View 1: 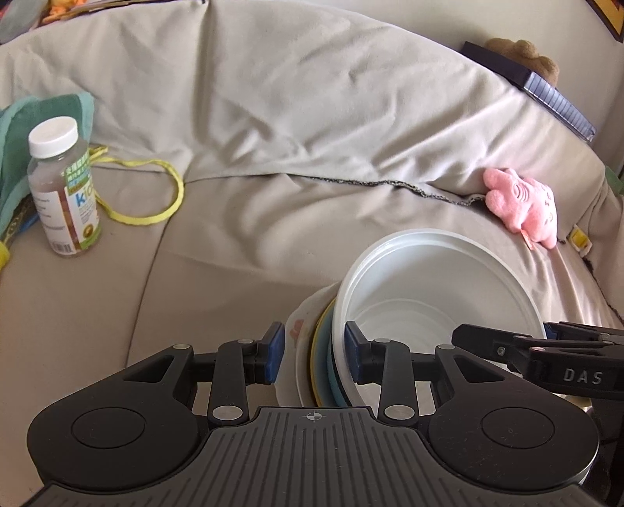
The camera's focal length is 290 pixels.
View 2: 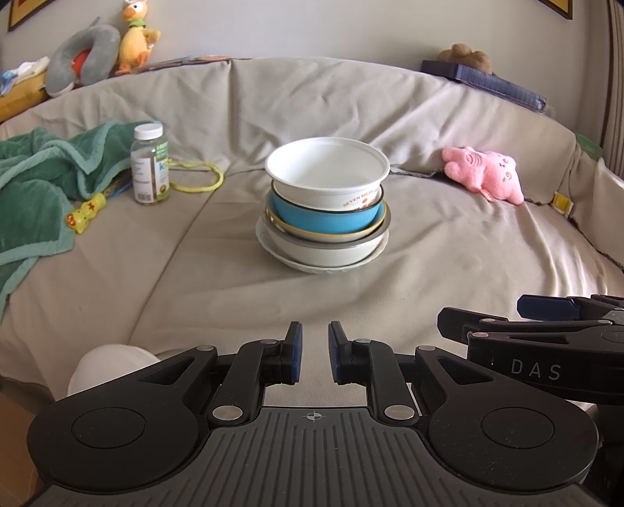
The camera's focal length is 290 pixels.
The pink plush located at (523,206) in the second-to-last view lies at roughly 479 millimeters from the camera.
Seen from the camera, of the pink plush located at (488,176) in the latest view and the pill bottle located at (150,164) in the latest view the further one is the pink plush.
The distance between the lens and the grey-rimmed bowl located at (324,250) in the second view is 329 millimeters.
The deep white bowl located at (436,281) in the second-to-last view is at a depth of 185 millimeters.
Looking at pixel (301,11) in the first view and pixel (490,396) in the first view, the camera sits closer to pixel (490,396) in the first view.
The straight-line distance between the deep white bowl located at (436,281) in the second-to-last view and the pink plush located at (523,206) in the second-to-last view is 472 millimeters.
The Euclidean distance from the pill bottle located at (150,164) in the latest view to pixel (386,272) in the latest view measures 467 millimeters.
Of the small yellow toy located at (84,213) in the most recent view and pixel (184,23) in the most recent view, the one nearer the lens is the small yellow toy located at (84,213) in the most recent view.
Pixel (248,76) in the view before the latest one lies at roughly 377 millimeters from the camera.
